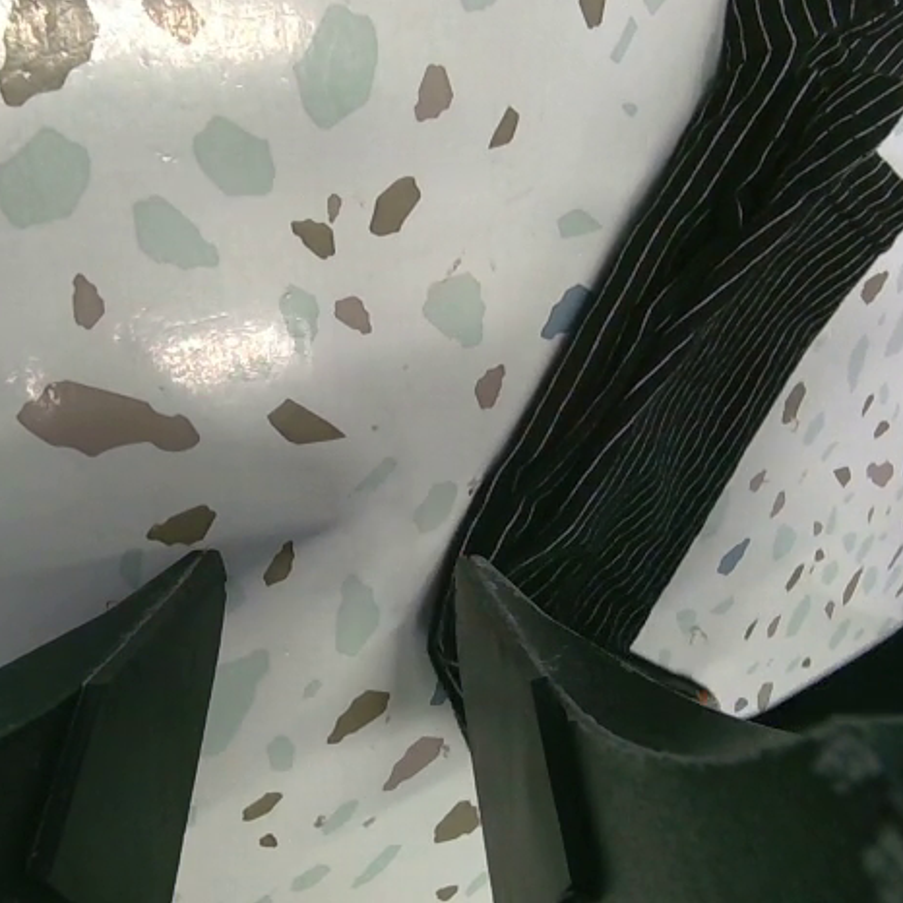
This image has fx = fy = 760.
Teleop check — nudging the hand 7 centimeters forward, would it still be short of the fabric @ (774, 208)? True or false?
True.
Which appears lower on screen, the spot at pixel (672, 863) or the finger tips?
In the shot, the spot at pixel (672, 863) appears lower than the finger tips.
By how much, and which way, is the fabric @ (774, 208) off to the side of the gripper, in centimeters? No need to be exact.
Approximately 12 centimeters to the right.
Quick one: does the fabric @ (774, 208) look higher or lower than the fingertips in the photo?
The fabric @ (774, 208) is higher in the photo.
